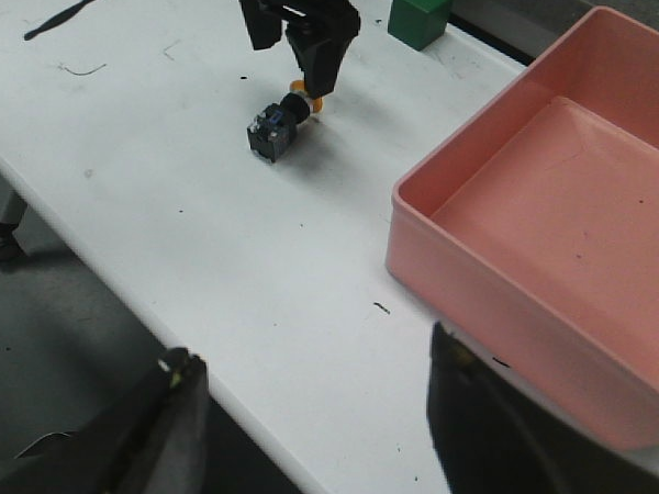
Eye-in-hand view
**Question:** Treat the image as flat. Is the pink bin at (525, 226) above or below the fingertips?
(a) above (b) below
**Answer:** a

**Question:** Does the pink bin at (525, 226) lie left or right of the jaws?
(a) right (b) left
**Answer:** a

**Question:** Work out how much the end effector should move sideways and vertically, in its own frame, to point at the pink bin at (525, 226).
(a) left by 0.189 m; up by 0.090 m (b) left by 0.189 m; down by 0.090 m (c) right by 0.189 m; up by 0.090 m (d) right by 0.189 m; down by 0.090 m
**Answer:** d

